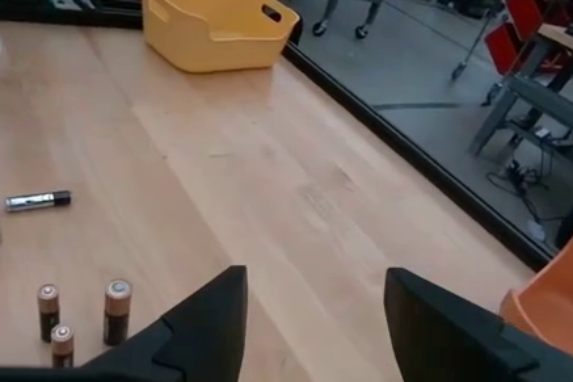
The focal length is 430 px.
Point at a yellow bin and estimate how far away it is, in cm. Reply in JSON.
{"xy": [226, 25], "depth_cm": 67.6}
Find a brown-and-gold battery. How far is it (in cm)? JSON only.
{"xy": [117, 294], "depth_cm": 22.4}
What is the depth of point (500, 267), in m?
0.43
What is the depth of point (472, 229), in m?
0.47
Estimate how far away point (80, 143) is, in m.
0.38
